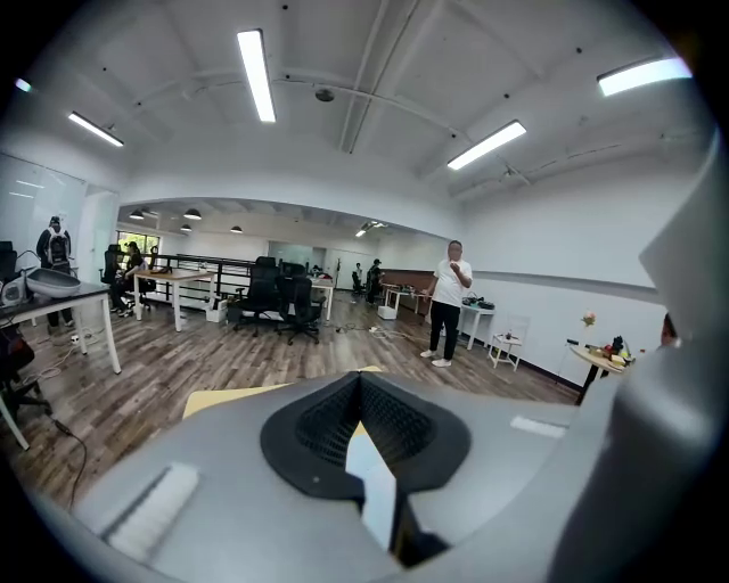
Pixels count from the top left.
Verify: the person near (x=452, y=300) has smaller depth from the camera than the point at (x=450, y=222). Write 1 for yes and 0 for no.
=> 1
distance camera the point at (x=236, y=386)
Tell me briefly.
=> I'd say 1.18 m.
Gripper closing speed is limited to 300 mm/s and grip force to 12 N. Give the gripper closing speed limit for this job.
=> The gripper closing speed limit is 300 mm/s.
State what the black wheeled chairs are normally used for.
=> Sitting at a desk
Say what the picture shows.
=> The picture shows an open workspace with desks, chairs and several people, seen past a grey and black gripper.
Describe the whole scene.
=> A wide, distorted view shows a large room with a wood-look floor, white walls and long ceiling lights. Desks and black wheeled chairs stand around the room, and several people are in it, including one in a white top and dark trousers. Grey gripper parts with a black textured piece fill the foreground.
